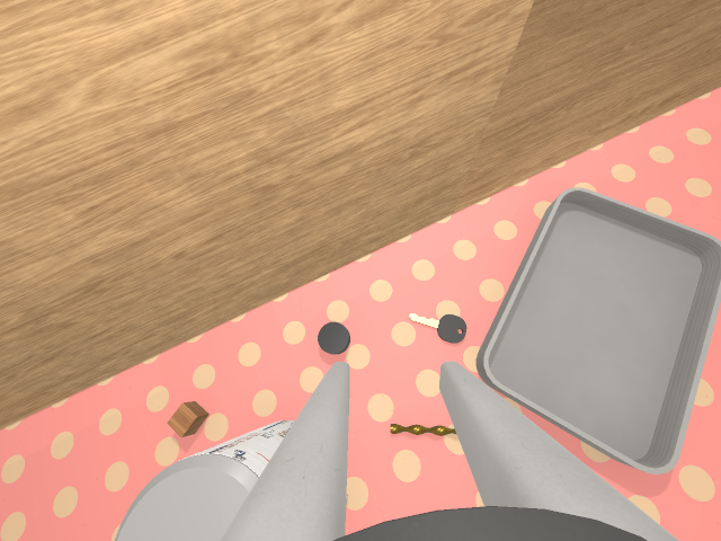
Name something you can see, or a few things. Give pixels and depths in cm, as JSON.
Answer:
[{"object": "cap", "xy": [334, 338], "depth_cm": 23.4}, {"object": "key", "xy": [445, 327], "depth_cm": 23.6}, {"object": "block", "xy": [187, 418], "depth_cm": 22.0}, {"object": "can", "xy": [202, 489], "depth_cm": 12.1}, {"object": "tray", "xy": [608, 327], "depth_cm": 22.4}]

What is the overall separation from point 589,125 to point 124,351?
7.212 feet

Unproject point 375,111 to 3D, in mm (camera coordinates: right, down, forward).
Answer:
(31, -320, 581)

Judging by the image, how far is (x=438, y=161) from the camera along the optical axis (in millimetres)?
834

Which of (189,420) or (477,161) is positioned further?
(477,161)

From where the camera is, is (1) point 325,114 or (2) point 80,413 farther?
(1) point 325,114

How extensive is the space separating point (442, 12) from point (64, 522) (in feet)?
2.460

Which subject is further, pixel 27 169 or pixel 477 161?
pixel 477 161

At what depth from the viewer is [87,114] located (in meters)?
0.382

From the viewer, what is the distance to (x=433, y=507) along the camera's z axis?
200 millimetres

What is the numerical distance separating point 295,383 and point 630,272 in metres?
0.288

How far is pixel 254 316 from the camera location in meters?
0.260

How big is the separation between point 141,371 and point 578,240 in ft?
1.303

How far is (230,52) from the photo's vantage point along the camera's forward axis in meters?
0.391

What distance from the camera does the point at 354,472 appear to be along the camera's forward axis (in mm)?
211

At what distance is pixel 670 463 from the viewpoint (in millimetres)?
178

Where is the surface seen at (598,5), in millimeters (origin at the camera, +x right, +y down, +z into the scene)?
(1379, -1535, 1672)

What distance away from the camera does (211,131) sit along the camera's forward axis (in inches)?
18.58
